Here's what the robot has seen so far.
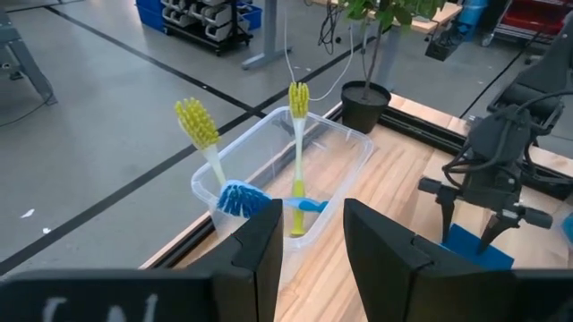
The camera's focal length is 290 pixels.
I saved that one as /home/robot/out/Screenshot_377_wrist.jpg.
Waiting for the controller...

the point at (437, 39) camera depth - 188.9 centimeters
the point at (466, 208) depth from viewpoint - 58.4 centimeters
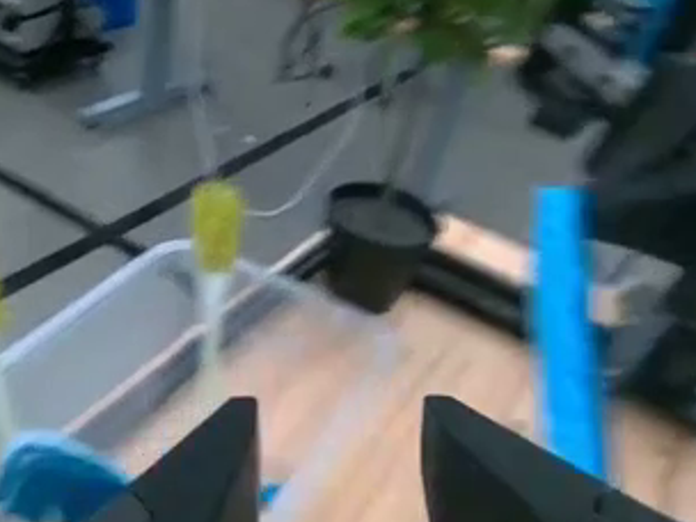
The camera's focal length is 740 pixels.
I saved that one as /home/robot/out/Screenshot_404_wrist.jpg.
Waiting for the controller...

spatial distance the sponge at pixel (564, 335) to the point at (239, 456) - 15.6 centimeters
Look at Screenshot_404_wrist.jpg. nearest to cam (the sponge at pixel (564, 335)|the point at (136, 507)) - the point at (136, 507)
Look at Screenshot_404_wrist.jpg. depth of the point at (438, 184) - 302.7 centimeters
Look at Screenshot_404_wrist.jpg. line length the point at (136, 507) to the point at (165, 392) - 54.3 centimeters
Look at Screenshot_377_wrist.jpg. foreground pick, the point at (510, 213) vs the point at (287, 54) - the point at (510, 213)
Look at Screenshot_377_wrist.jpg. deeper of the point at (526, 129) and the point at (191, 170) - the point at (191, 170)
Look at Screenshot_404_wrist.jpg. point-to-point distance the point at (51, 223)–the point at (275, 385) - 183.8 centimeters
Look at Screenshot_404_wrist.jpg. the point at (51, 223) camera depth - 225.5 centimeters
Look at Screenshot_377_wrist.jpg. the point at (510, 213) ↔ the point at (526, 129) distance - 13.7 centimeters
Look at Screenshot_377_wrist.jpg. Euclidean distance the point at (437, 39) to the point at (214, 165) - 200.9 centimeters
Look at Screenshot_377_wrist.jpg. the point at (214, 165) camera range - 40.5 centimeters
